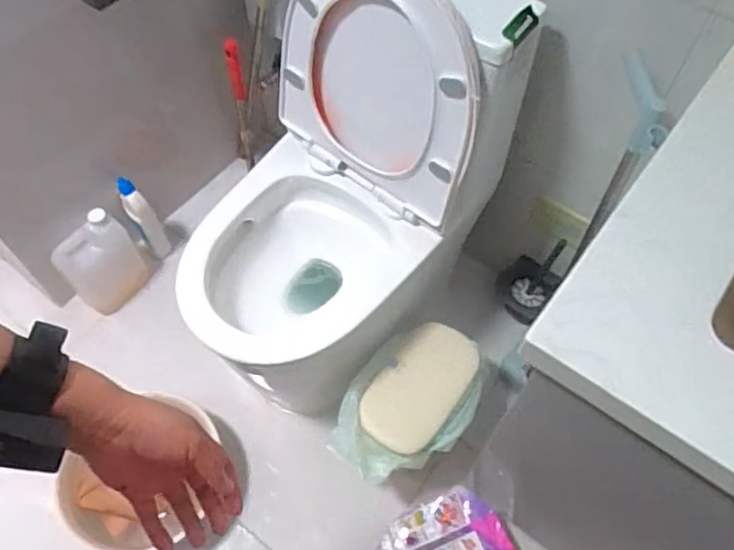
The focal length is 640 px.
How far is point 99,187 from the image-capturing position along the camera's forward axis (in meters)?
1.460

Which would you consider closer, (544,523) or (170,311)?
(544,523)

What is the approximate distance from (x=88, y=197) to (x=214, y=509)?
116.2 centimetres

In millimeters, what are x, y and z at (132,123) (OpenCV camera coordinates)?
(-477, -307, 1295)

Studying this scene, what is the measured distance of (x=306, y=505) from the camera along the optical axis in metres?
1.279

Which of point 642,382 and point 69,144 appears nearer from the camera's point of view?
point 642,382

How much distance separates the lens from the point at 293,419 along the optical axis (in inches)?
52.57

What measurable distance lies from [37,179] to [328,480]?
0.932 meters

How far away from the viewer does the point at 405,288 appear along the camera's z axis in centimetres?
118.7

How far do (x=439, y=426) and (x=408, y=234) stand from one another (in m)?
0.344

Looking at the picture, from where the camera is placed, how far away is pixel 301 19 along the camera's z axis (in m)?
1.003

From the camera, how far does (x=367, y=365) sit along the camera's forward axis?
1.194 meters

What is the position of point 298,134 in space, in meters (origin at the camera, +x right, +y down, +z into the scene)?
(-0.129, -0.263, 1.195)

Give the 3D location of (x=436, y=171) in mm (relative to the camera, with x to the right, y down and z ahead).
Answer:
(109, -163, 1006)

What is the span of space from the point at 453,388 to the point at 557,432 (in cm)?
19.3

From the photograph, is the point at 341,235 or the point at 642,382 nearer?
the point at 642,382

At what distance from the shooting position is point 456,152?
0.966 metres

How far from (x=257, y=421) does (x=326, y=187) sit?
0.510 m

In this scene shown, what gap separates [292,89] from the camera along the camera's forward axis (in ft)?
3.711

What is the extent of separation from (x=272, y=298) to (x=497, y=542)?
61.2 centimetres

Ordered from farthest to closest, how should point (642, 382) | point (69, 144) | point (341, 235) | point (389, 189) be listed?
point (69, 144)
point (341, 235)
point (389, 189)
point (642, 382)

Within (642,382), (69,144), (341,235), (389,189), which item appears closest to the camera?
(642,382)

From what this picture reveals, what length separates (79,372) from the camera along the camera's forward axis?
434 millimetres
